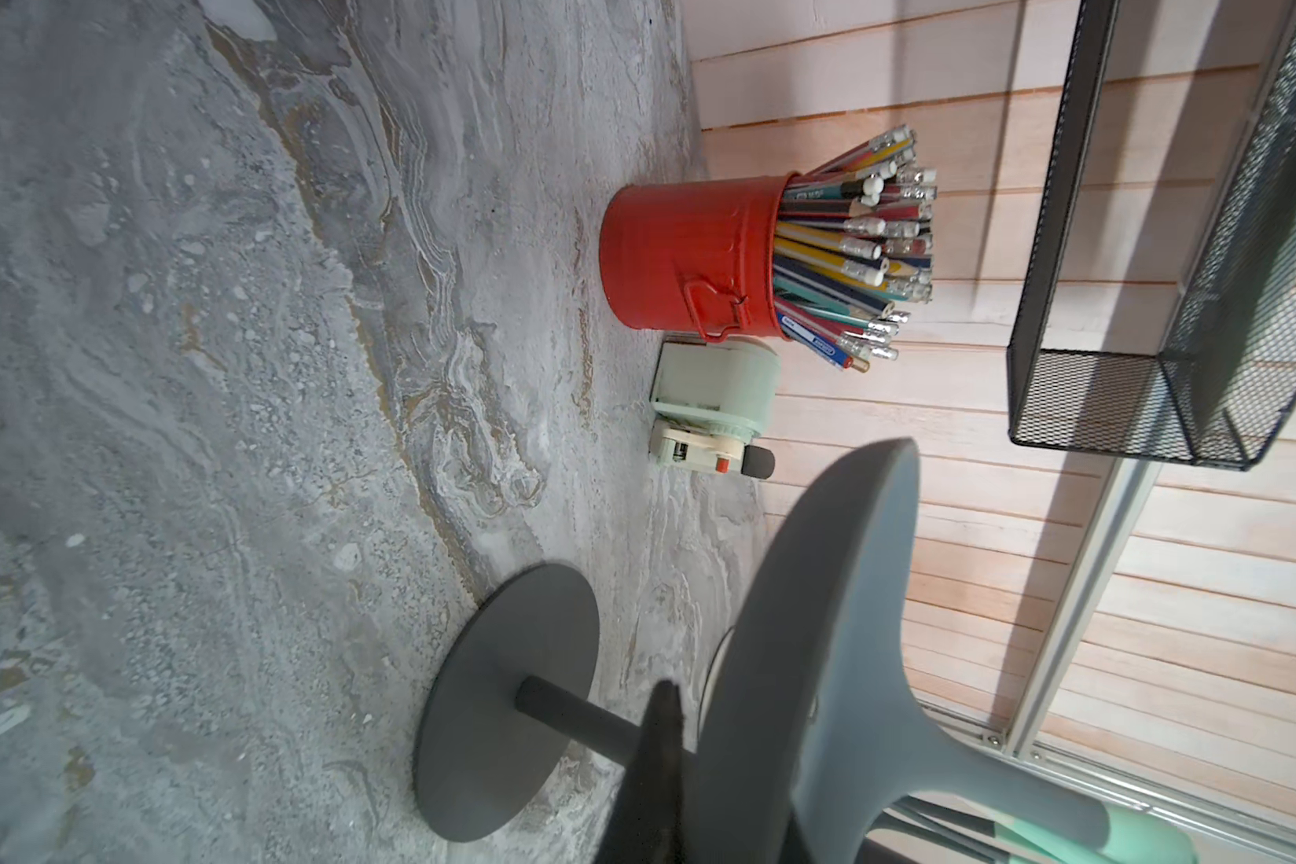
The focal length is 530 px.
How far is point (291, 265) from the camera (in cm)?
18.1
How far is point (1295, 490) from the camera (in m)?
0.465
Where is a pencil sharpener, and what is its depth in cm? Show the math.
Position in the image: (717, 380)
Edge pixels: (650, 402), (770, 409)
Span in pixels = √((770 - 650)² + (409 - 402)²) = 120 px
True span ≈ 8.8 cm
Depth = focal length · true span / span in pixels = 530 · 8.8 / 120 = 38.9 cm
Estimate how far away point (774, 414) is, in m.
0.635
